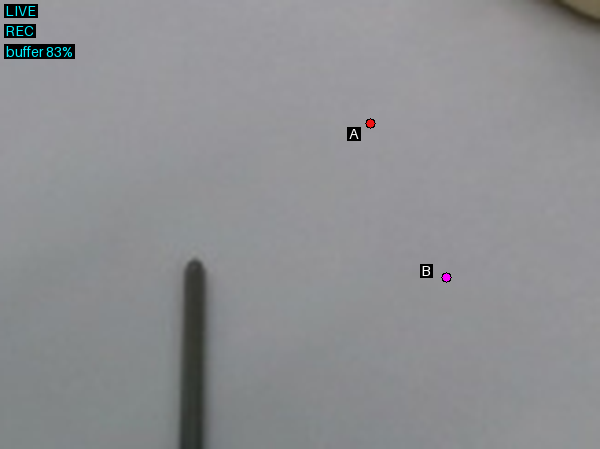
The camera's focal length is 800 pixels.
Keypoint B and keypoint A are 6 cm apart.
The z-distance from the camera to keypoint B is 22 cm.
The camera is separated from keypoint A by 26 cm.
